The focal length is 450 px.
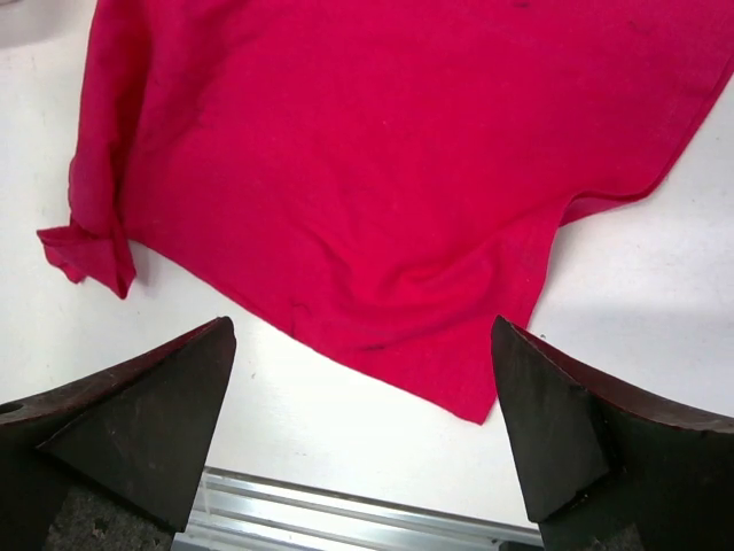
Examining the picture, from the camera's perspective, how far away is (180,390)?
0.109 meters

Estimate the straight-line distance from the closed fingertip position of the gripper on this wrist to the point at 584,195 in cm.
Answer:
24.2

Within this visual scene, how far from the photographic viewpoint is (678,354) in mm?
334

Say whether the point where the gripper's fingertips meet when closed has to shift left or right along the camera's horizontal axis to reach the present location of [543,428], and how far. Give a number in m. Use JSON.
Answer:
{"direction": "right", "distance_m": 0.043}

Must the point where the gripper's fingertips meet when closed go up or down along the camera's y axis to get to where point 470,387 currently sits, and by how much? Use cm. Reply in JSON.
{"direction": "down", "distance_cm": 7.9}

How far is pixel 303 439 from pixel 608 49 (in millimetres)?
417

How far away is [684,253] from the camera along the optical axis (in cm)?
32.3

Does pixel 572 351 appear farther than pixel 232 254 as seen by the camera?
No

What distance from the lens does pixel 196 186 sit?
1.409ft

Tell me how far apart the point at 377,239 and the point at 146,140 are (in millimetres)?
253

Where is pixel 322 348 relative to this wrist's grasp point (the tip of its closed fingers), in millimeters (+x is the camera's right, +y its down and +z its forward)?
(-44, 51, 265)

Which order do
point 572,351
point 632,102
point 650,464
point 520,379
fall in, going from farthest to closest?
point 572,351, point 632,102, point 520,379, point 650,464

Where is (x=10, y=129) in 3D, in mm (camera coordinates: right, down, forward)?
(-400, -157, 487)

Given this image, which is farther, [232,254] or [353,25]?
[232,254]

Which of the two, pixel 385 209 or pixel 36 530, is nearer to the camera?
pixel 36 530

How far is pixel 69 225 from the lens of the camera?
45.8cm

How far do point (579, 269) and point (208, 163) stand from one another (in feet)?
1.114

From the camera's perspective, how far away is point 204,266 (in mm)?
440

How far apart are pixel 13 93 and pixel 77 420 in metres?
0.573

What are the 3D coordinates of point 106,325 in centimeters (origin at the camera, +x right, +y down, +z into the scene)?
(-29.7, 5.7, 49.0)

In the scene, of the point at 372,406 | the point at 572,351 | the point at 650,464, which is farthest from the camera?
the point at 372,406

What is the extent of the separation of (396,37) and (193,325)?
1.083 feet

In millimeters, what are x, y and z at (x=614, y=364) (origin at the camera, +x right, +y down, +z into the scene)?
(185, 71, 348)

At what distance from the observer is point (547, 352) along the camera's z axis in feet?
0.361

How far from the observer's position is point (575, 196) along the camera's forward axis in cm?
32.3

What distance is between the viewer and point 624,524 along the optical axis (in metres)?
0.071

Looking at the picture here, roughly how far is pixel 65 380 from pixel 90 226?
205 millimetres
